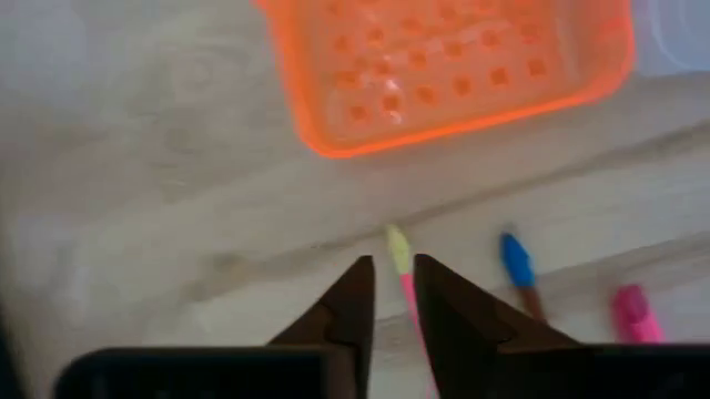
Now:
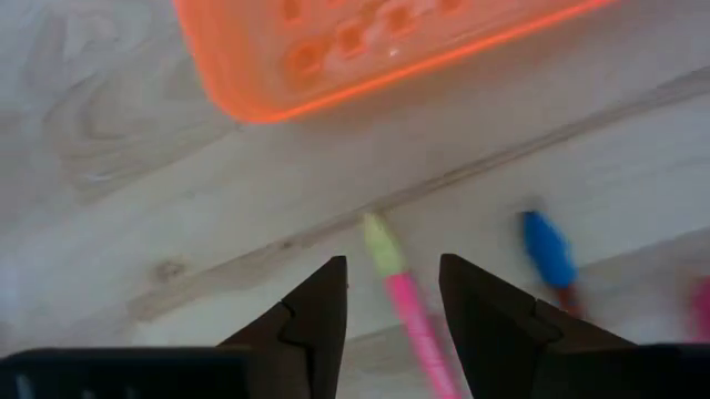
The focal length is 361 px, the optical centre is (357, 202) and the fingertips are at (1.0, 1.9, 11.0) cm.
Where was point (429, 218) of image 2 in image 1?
[435, 233]
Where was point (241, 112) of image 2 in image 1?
[316, 147]
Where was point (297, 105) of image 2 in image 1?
[354, 147]
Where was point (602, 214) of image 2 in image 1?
[555, 238]
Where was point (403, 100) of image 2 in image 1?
[425, 150]
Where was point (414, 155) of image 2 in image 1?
[428, 188]
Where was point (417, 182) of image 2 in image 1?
[429, 207]
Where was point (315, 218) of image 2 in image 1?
[350, 227]
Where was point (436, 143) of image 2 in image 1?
[444, 181]
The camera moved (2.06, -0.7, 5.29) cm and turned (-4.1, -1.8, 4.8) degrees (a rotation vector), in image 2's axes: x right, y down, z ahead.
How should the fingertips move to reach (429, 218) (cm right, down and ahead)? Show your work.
In image 1: (435, 233)
Lens distortion: small
Without the rotation = (435, 233) rotated by (4.1, 1.8, -4.8) degrees = (448, 200)
Shift in x = 448 - 429 = 19 px
Pixels from centre = 448 - 357 = 91 px
Depth = (focal length * move right - pixels from centre * move ahead) / shift = (361 * 2.06 - 91 * 5.29) / 19 = (743.66 - 481.39) / 19 = 262.27 / 19 = 13.8 cm
Right of the camera = (x - centre x) * depth / focal length = (429 - 357) * 13.8 / 361 = 2.8 cm
Down from the camera = (y - centre y) * depth / focal length = (218 - 202) * 13.8 / 361 = 0.6 cm
Offset = (right, down, depth) - fingertips = (2.8, 0.6, 13.8) - (1.0, 1.9, 11.0) = (1.8, -1.3, 2.8) cm
Between the fingers? no
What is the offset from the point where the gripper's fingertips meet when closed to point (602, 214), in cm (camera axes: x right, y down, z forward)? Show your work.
In image 1: (555, 238)
Lens distortion: small
Without the rotation = (555, 238) rotated by (4.1, 1.8, -4.8) degrees = (571, 195)
Shift in x = 571 - 602 = -31 px
Pixels from centre = 571 - 357 = 214 px
Depth = (focal length * move right - pixels from centre * move ahead) / shift = (361 * 2.06 - 214 * 5.29) / (-31) = (743.66 - 1132.06) / (-31) = -388.4 / (-31) = 12.5 cm
Right of the camera = (x - centre x) * depth / focal length = (602 - 357) * 12.5 / 361 = 8.5 cm
Down from the camera = (y - centre y) * depth / focal length = (214 - 202) * 12.5 / 361 = 0.4 cm
Offset = (right, down, depth) - fingertips = (8.5, 0.4, 12.5) - (1.0, 1.9, 11.0) = (7.5, -1.5, 1.5) cm
Between the fingers? no
